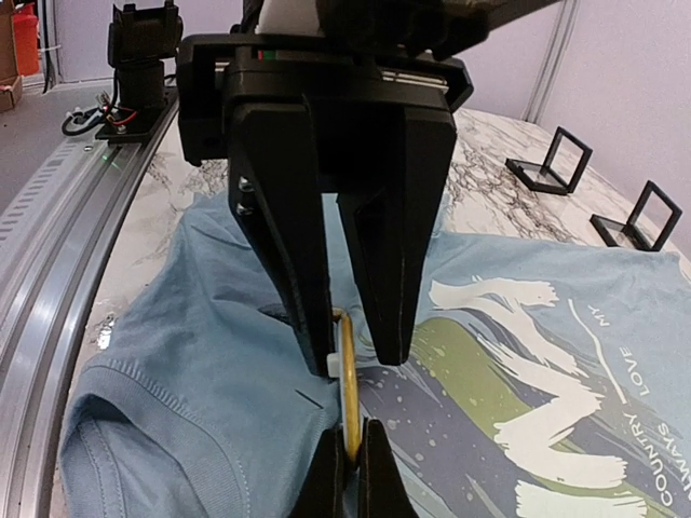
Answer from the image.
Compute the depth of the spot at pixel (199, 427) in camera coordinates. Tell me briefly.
5.8 inches, roughly.

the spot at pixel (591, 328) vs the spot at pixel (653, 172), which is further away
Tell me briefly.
The spot at pixel (653, 172), by depth.

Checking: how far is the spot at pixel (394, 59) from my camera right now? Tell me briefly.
Looks like 4.2 inches.

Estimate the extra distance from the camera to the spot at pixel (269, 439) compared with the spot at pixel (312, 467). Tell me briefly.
Close to 3.1 inches.

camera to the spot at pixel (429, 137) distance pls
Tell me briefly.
Somewhere near 4.1 inches.

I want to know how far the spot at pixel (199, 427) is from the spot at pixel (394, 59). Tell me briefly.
Somewhere around 6.5 inches.

